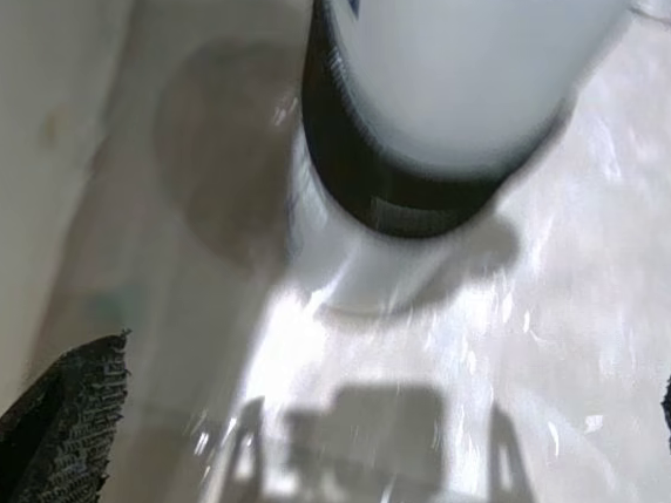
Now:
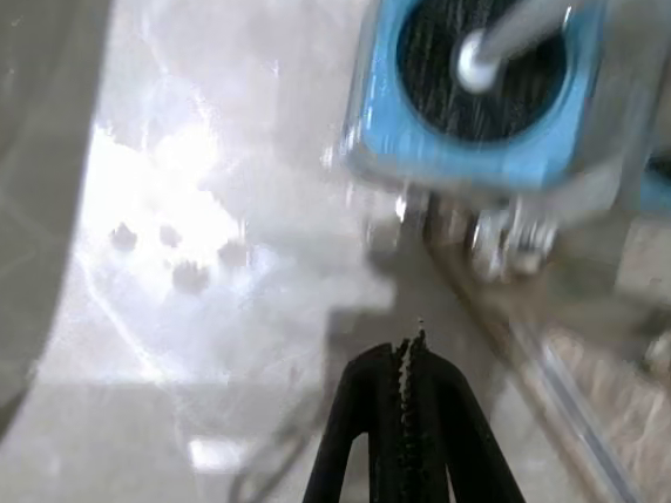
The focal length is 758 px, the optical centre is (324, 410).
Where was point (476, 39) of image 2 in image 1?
out of view
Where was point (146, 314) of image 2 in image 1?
out of view
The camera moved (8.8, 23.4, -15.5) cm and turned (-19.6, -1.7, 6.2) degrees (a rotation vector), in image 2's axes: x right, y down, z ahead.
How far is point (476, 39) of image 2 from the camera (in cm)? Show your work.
In image 1: out of view, so can't triangulate
Estimated depth: about 34.0 cm
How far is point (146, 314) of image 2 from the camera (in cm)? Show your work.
In image 1: out of view, so can't triangulate
Estimated depth: about 53.3 cm
